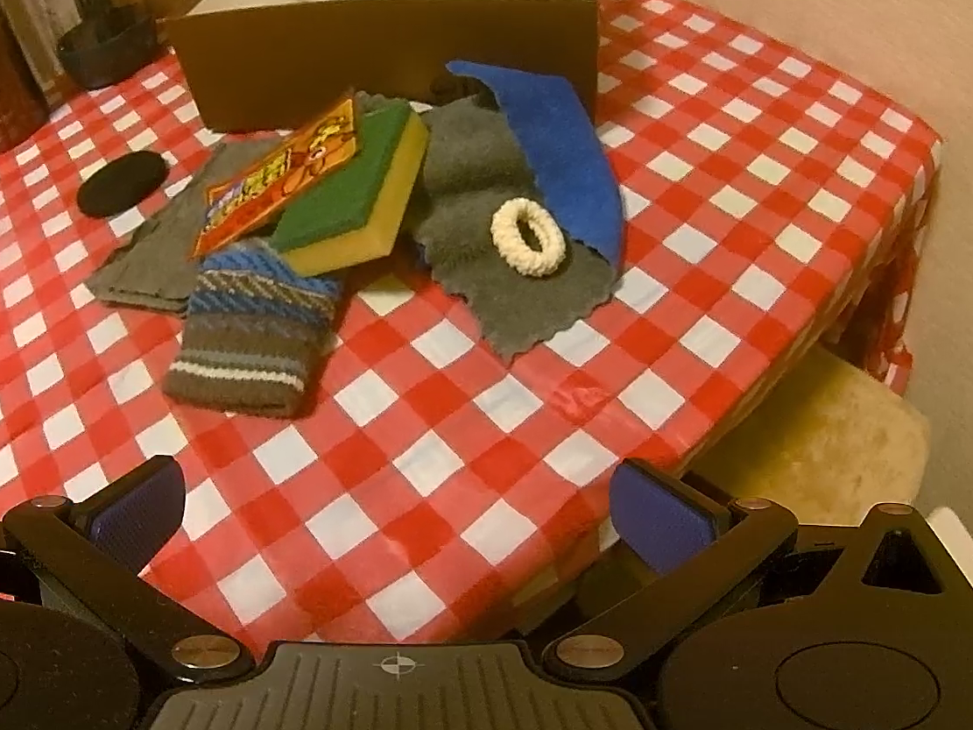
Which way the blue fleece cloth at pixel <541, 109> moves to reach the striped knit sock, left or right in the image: left.
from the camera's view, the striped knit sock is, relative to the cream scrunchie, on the left.
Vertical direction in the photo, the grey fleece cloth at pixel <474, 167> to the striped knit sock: down.
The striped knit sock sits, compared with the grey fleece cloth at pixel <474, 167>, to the left in the photo.
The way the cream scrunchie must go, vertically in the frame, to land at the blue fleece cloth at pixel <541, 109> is up.
